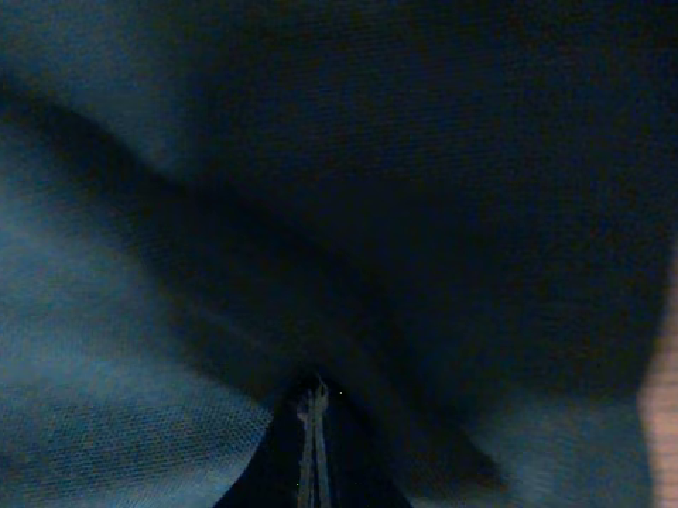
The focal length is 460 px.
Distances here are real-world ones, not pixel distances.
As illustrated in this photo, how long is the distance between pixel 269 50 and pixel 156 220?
3.7 cm

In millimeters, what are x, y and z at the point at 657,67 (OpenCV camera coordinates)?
(54, -32, 80)

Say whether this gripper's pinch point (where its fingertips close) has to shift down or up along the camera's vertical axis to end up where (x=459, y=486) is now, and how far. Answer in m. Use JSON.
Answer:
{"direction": "down", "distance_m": 0.018}

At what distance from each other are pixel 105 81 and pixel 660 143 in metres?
0.099

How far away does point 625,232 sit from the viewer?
8.9 cm

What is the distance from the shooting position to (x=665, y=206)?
88 millimetres

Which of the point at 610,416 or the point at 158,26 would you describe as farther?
the point at 610,416

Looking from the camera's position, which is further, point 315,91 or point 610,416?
point 610,416

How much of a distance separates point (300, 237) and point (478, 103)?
0.131ft

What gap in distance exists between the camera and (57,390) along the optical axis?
9.5 centimetres

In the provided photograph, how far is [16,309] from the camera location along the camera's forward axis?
8.9cm

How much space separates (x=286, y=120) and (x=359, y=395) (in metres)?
0.057

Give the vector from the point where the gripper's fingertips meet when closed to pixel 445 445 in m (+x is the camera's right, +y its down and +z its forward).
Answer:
(0.028, 0.007, 0.006)

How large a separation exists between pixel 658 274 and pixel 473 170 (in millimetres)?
43

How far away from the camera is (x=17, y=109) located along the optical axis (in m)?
0.078

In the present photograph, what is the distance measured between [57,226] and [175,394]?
4.1 cm

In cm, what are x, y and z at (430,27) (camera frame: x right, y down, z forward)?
(1.5, -3.8, 7.7)

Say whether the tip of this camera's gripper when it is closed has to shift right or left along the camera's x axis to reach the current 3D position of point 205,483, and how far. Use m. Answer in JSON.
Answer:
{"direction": "left", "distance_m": 0.025}

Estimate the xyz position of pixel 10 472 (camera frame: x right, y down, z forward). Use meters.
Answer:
(-0.075, 0.050, 0.100)

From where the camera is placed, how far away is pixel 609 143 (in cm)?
8.4

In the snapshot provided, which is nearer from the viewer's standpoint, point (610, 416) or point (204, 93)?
point (204, 93)

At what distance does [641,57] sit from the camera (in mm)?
80

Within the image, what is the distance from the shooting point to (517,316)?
93 mm

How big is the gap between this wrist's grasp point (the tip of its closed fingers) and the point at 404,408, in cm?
1.9

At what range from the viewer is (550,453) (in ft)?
0.336
